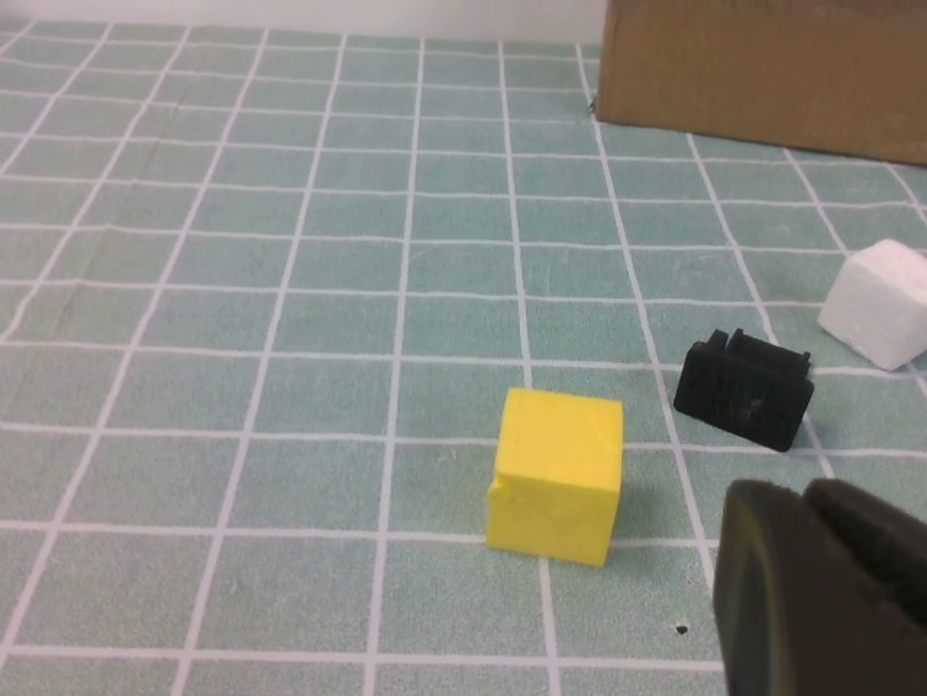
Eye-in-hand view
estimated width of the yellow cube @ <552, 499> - 3.4 centimetres
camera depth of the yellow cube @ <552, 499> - 24.3 centimetres
